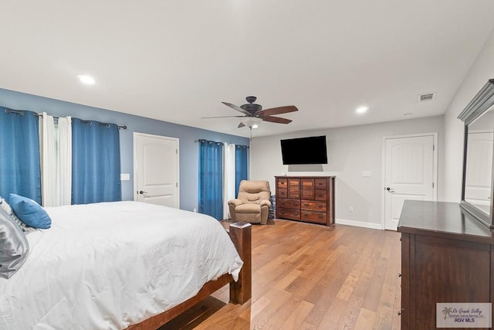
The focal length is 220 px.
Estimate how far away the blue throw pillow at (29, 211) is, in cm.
163.0
